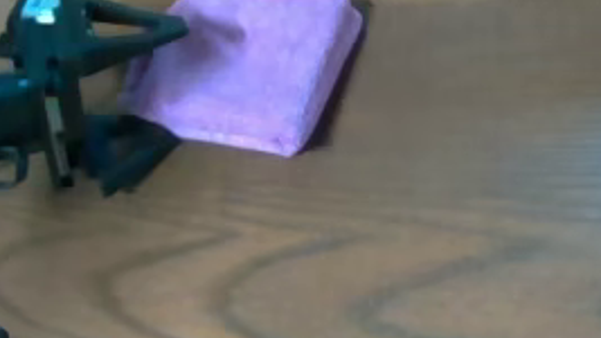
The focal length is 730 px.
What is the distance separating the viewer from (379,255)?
1.400 ft

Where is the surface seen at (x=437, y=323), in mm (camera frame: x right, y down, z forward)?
(74, 82, 391)

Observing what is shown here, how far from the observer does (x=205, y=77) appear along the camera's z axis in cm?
51.2

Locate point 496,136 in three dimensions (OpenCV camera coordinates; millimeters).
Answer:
(118, -20, 430)

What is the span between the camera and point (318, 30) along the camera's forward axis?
49.0 cm

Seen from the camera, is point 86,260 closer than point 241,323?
No

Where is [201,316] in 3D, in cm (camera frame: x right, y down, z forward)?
(-5.9, 8.9, 45.9)

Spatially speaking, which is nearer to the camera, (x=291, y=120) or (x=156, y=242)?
(x=291, y=120)

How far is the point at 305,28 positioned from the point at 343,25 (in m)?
0.03

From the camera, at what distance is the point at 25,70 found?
0.44m

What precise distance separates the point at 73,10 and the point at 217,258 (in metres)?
0.18

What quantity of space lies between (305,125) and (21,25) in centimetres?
18.4

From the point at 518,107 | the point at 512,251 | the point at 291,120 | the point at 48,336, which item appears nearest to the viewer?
the point at 512,251

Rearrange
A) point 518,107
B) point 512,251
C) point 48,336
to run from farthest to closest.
point 48,336, point 518,107, point 512,251

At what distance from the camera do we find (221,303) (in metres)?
0.46

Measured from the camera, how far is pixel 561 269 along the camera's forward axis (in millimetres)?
376

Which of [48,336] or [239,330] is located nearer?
[239,330]

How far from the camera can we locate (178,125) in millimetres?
521

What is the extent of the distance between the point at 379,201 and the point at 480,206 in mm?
63

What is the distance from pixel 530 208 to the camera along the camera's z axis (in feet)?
1.31

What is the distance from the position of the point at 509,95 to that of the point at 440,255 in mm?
111

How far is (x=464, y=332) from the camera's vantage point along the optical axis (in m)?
0.38

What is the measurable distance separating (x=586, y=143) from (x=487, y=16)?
121 mm
